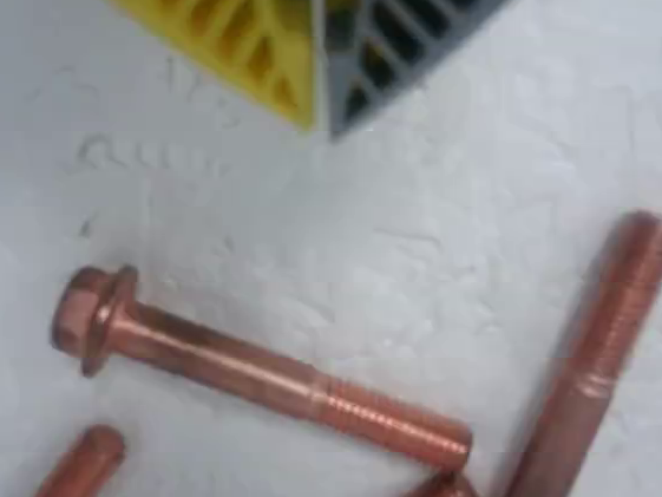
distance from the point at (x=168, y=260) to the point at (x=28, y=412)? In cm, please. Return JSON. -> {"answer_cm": 5.7}
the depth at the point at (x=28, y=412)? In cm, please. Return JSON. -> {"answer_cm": 14.7}
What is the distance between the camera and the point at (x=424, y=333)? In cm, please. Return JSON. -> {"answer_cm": 15.5}
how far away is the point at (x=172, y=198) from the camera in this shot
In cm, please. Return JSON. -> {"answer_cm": 14.8}
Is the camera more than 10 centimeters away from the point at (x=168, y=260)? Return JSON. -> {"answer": true}
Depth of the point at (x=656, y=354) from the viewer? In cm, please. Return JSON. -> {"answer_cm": 15.4}
